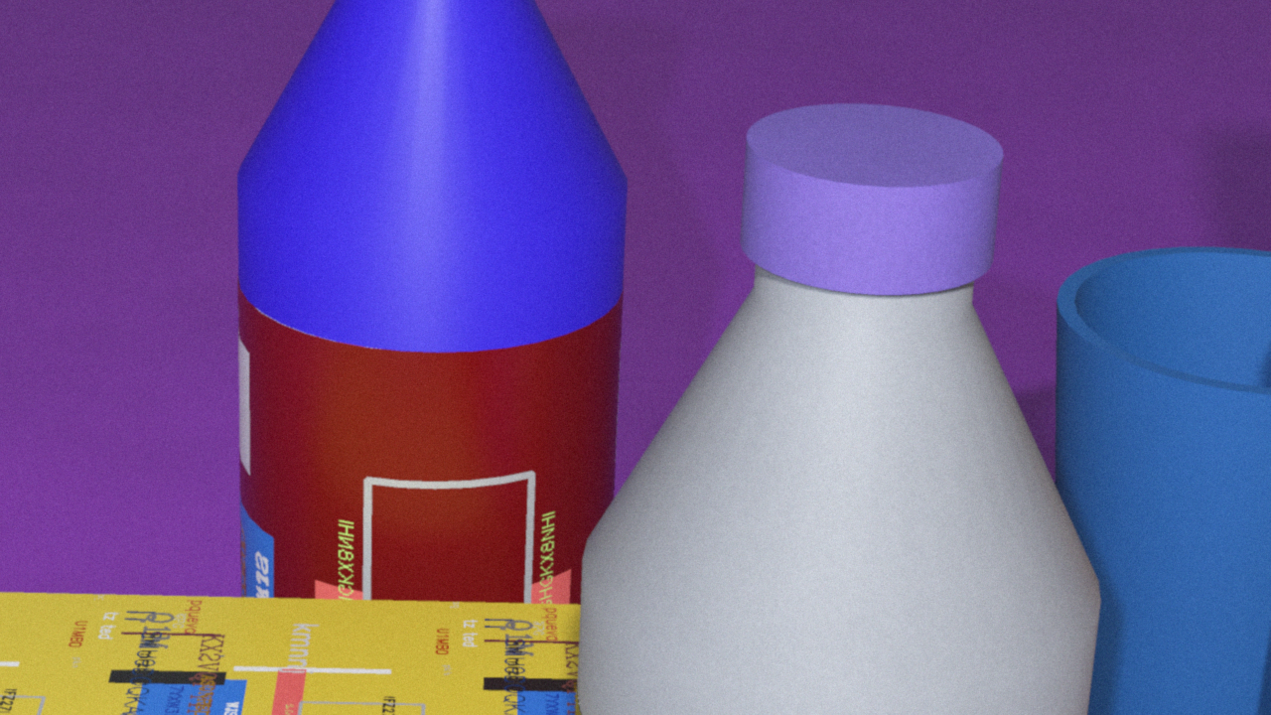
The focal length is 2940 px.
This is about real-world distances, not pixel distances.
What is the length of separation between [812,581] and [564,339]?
149 millimetres

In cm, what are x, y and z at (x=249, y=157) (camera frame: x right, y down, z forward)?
(-6.4, -3.3, 48.6)

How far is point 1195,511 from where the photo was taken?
0.47 meters

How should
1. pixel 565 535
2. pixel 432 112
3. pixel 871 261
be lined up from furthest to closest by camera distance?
pixel 565 535 > pixel 432 112 > pixel 871 261

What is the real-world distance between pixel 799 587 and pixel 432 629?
0.14 metres

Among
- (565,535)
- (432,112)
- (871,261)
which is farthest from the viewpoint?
(565,535)

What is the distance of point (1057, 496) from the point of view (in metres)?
0.36

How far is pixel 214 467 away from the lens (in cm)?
68.1

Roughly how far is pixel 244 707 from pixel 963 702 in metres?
0.14

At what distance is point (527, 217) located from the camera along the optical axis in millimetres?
467

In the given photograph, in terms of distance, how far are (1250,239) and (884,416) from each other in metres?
0.54

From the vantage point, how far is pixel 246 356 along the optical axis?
0.49 metres

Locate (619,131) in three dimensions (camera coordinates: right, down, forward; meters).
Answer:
(-0.005, -0.071, 0.919)

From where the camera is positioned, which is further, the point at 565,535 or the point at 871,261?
the point at 565,535

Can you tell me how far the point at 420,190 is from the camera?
463mm

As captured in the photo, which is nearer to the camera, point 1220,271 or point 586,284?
point 586,284

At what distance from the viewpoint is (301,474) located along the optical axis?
485 millimetres

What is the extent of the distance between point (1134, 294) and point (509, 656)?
13.7 centimetres

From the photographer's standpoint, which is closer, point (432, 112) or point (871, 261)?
point (871, 261)

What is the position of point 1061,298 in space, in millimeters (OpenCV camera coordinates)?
(72, -10, 497)

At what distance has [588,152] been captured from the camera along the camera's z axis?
0.48 meters

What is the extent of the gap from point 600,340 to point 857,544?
0.513 feet

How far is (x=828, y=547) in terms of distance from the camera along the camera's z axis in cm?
33.6
